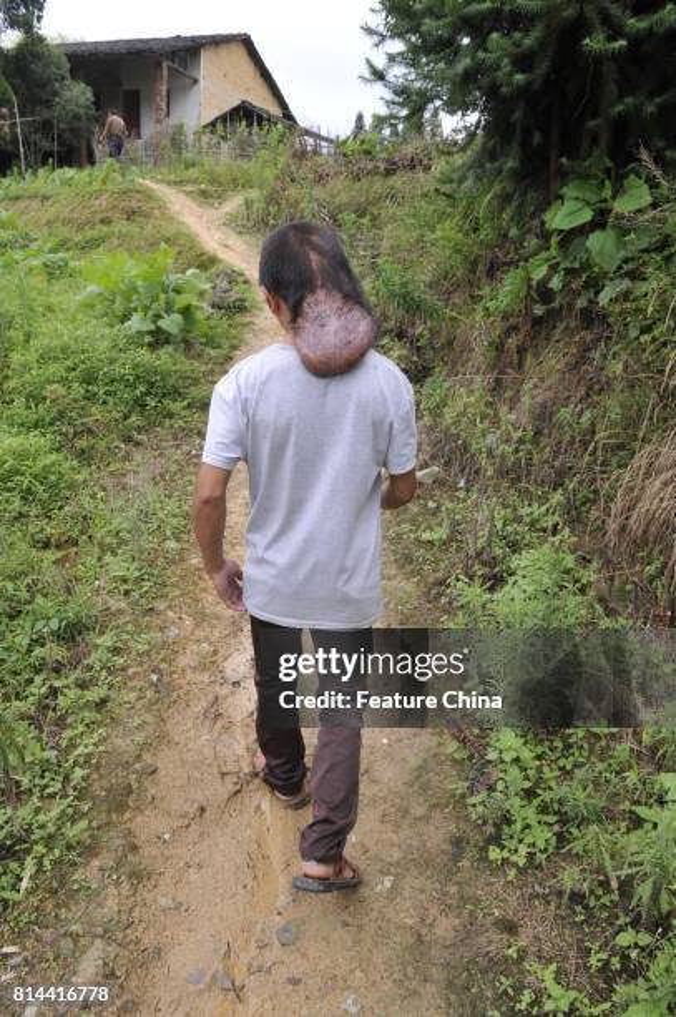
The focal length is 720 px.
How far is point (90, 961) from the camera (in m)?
2.344
